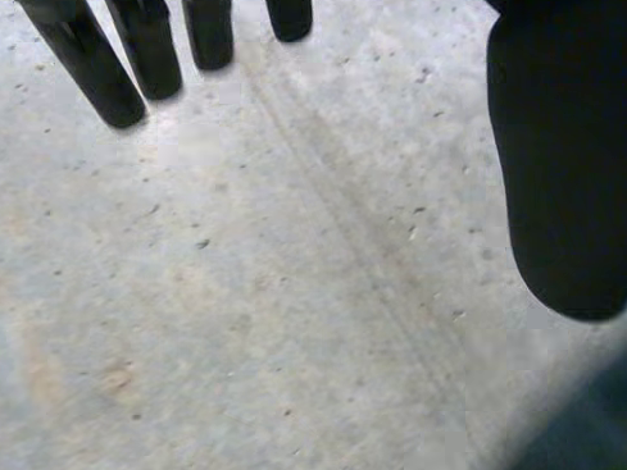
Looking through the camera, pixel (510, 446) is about 44.1 cm away.
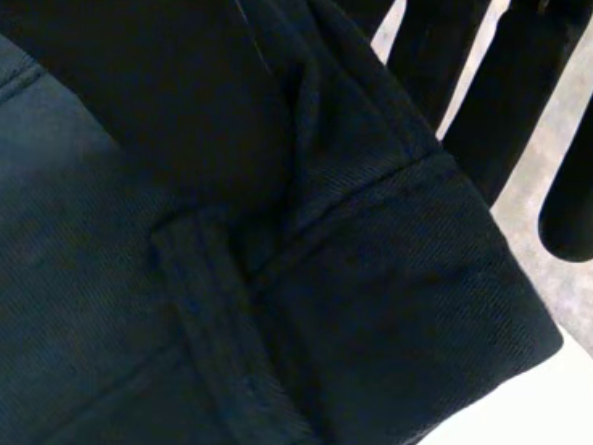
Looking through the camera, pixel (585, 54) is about 60.7 cm away.
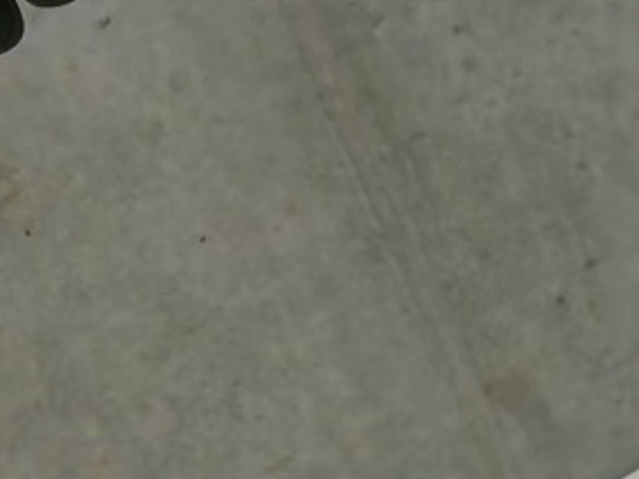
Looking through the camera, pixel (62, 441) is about 63.0 cm away.
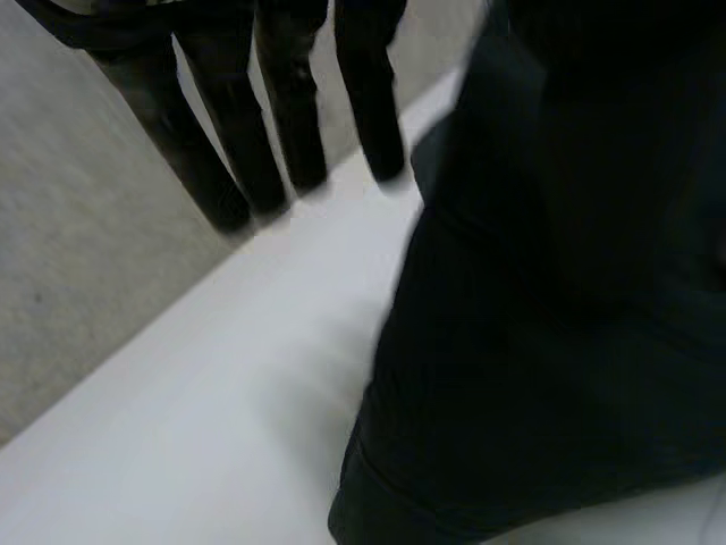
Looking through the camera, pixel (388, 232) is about 46.0 cm away.
